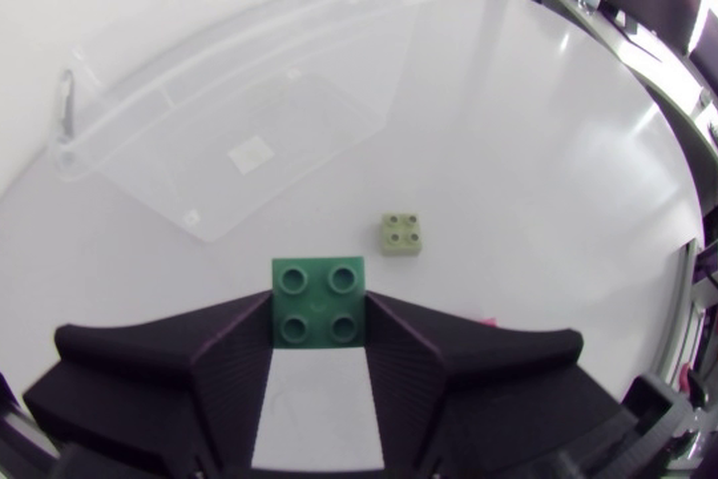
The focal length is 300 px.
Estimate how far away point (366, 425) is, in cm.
19.0
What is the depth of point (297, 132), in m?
0.319
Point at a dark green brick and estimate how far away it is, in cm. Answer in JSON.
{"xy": [321, 288], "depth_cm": 9.4}
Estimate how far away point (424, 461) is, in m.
0.044
